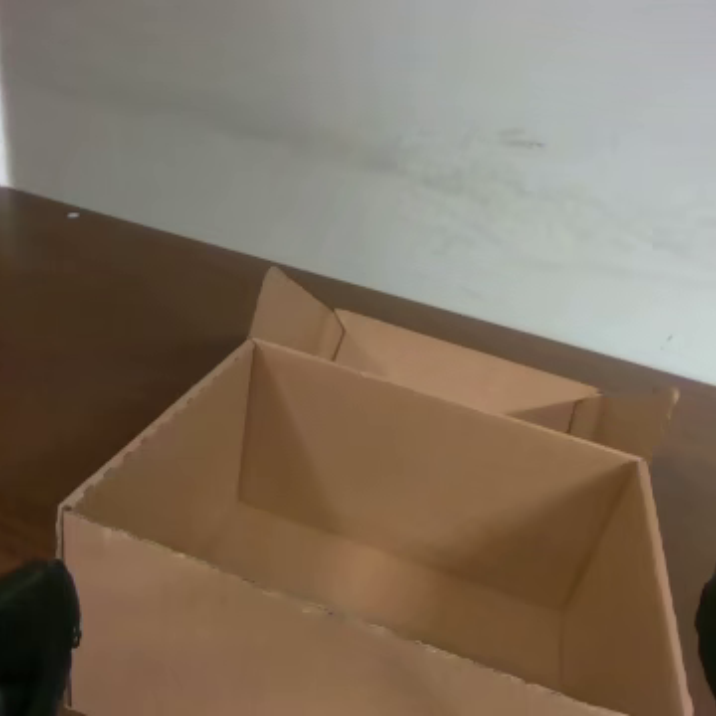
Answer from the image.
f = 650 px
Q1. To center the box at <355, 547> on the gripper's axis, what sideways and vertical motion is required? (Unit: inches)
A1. It's 1in left and 6in down.

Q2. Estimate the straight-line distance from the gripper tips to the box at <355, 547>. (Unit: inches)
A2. 10in, roughly.

